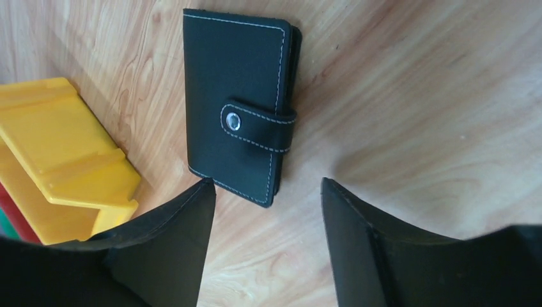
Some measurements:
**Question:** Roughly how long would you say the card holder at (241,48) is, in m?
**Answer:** 0.102 metres

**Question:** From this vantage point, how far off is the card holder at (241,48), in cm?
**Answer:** 13.6 centimetres

